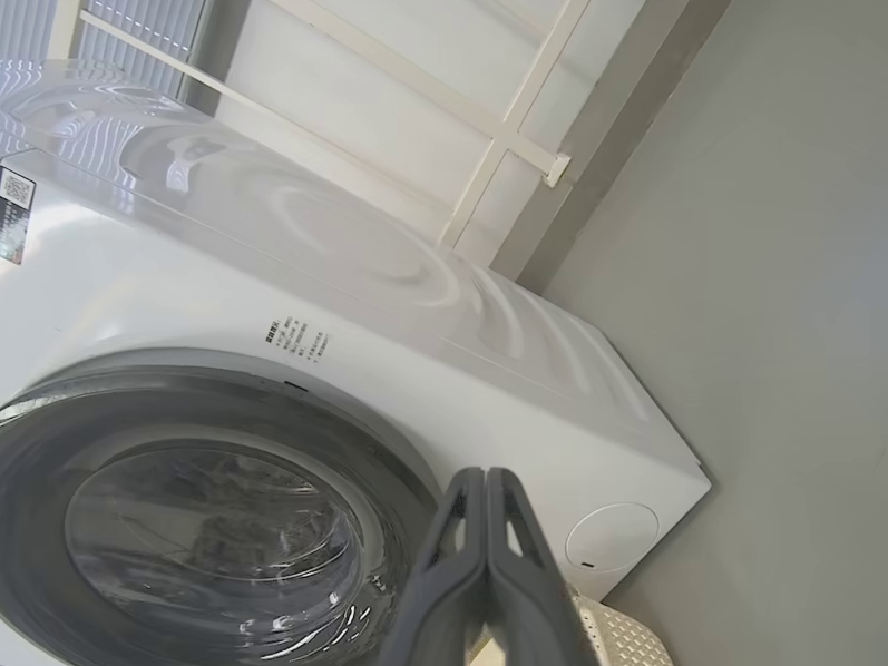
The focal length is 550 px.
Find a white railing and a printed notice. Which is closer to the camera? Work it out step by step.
White railing: pixel (500, 129), depth ≈ 107.0 cm
Printed notice: pixel (293, 335), depth ≈ 42.6 cm
Depths: 42.6 < 107.0
Closer to the camera: printed notice
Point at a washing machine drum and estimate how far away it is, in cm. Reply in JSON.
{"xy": [105, 469], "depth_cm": 46.5}
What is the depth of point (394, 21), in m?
0.975
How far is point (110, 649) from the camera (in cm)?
55.2
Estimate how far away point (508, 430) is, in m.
0.496
